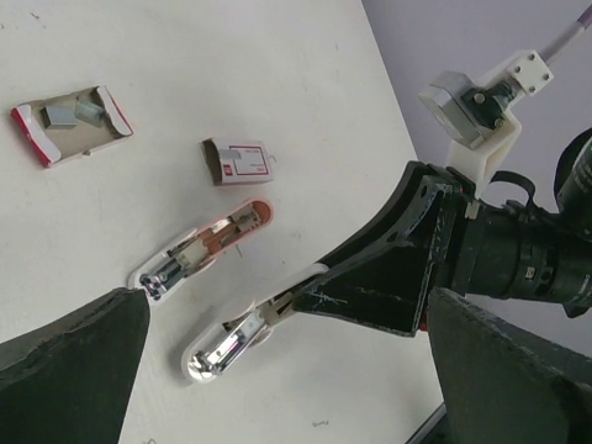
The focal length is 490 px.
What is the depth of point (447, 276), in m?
0.288
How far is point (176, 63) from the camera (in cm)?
41.4
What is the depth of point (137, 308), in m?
0.141
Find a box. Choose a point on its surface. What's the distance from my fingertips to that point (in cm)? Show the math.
Where the fingertips would meet: pixel (284, 298), depth ≈ 14.9 cm
Box: pixel (236, 160), depth ≈ 41.4 cm
Forward = object depth - fingertip depth = 41.4 - 14.9 = 26.5 cm
Right of the fingertips ≈ -4.1 cm
Down from the fingertips ≈ -8.5 cm
Straight-line distance = √(forward² + right² + down²) = √(26.5² + (-4.1)² + (-8.5)²) = 28.1 cm
